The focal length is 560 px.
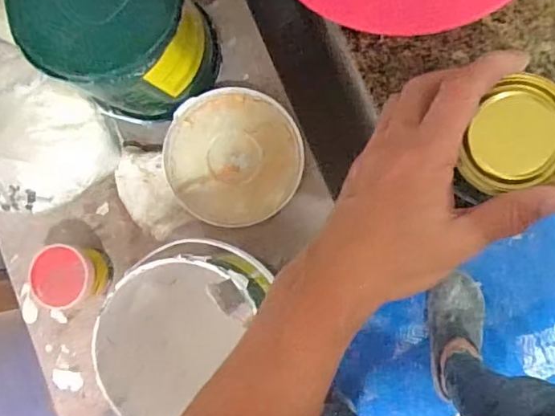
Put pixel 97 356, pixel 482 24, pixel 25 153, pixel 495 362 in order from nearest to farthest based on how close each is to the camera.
1. pixel 482 24
2. pixel 97 356
3. pixel 25 153
4. pixel 495 362

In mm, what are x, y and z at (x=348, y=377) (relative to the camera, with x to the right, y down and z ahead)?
(167, 398, 1321)

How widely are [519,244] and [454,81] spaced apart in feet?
3.499

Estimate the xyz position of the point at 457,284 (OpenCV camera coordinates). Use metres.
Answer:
(0.407, 0.173, 1.260)

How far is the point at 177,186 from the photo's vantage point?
718 mm

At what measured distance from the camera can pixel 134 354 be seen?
61.9 cm

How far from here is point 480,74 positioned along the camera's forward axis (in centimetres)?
30.7

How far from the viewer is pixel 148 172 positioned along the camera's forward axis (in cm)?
75.3

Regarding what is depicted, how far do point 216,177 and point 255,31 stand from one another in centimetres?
21.5

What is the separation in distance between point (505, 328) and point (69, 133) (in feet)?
3.382

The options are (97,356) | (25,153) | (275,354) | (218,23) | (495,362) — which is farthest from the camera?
(495,362)

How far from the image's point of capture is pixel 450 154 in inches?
12.11

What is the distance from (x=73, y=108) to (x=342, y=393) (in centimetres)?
90.4

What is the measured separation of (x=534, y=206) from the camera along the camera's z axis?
0.997ft

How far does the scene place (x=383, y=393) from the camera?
1309 millimetres

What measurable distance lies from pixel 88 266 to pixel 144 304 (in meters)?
0.124

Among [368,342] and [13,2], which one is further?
[368,342]

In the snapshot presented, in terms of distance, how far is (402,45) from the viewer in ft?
1.339

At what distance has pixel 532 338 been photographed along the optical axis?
1256 millimetres

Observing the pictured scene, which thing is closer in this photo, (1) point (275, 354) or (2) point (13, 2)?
(1) point (275, 354)

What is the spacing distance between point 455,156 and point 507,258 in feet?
3.486

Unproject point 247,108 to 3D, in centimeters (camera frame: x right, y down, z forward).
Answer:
(-3.8, -12.8, 72.4)

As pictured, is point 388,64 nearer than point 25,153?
Yes
